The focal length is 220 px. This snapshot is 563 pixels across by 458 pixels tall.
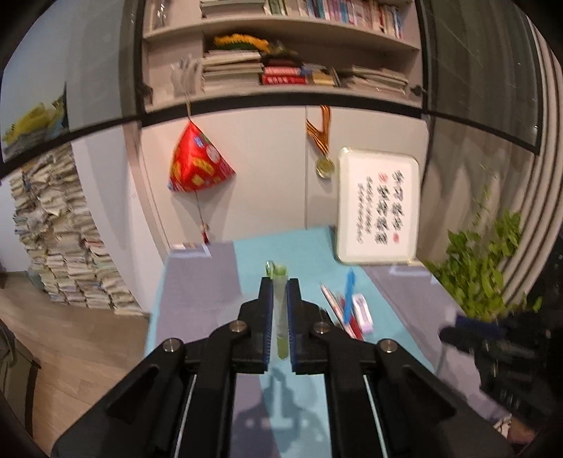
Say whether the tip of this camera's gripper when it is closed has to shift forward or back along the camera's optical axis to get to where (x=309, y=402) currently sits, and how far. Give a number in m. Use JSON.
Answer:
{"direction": "forward", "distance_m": 0.085}

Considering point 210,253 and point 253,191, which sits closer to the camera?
point 210,253

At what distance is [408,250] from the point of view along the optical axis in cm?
42.6

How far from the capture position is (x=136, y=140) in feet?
1.650

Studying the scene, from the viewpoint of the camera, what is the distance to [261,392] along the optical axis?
0.229 meters

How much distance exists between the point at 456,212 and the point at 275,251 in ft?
2.515

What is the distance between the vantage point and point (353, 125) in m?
0.622

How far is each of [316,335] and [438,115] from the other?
0.899 m

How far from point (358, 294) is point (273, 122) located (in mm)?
511

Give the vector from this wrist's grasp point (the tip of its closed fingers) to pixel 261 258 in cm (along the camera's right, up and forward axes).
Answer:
(-4.7, -2.7, 34.2)

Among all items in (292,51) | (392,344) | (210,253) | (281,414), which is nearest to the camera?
(392,344)

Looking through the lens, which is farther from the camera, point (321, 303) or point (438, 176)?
point (438, 176)

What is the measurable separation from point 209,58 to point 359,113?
0.518 m

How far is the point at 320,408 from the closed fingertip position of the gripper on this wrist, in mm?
216

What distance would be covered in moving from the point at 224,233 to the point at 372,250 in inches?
19.89

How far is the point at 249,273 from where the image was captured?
431mm

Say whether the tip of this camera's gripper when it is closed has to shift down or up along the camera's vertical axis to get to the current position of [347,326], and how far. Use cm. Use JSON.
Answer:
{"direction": "down", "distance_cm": 12.0}

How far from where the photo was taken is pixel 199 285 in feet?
1.319

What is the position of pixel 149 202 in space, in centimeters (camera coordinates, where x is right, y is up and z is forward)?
(-44.3, 9.1, 61.7)

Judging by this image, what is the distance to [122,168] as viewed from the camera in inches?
19.18

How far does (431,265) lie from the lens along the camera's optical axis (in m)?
0.626

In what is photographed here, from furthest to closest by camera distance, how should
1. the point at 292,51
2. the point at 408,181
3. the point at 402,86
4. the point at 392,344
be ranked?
the point at 402,86, the point at 292,51, the point at 408,181, the point at 392,344

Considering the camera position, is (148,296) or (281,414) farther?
(148,296)

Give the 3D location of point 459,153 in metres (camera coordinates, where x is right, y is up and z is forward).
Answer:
(0.700, 0.302, 0.602)

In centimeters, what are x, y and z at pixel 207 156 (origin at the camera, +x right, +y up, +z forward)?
(-19.2, 18.5, 50.3)

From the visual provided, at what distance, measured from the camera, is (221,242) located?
52.2 cm

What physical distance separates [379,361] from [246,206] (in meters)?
0.676
